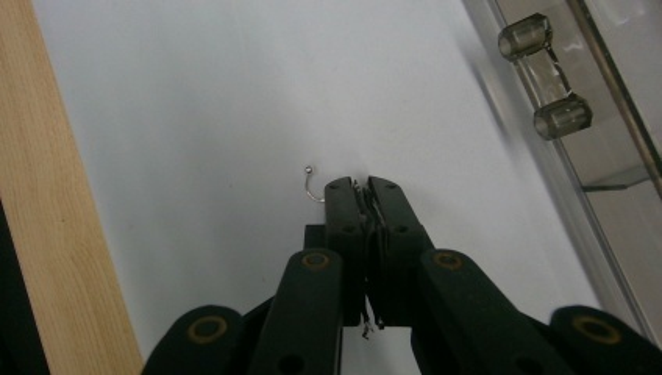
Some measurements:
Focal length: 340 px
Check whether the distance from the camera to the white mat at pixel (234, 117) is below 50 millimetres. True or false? false
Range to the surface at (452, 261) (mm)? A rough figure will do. 67
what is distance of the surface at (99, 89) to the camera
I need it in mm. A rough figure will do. 120
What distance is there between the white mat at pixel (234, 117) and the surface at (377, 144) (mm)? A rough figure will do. 49
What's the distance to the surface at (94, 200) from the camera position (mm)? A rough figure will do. 118
